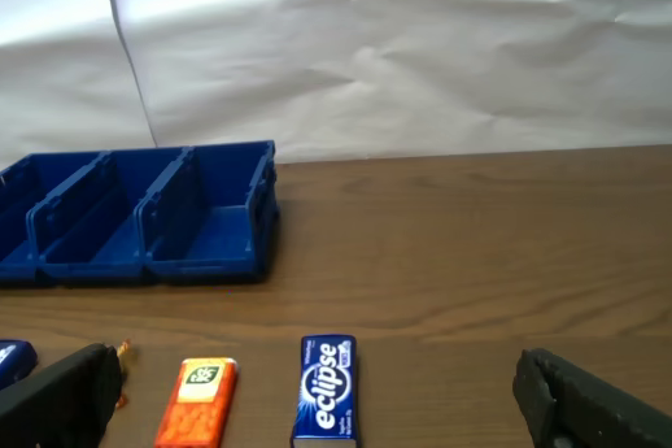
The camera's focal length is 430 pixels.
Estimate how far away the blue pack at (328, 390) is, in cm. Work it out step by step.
Physical span ≈ 3.3 cm
Edge pixels: (300, 390), (356, 390)
Span in pixels = 356 - 300 = 56 px
Depth = focal length · physical span / span in pixels = 430 · 3.3 / 56 = 25.3 cm
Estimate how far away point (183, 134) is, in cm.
60.2
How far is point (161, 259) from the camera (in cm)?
38.1
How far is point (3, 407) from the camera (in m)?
0.064
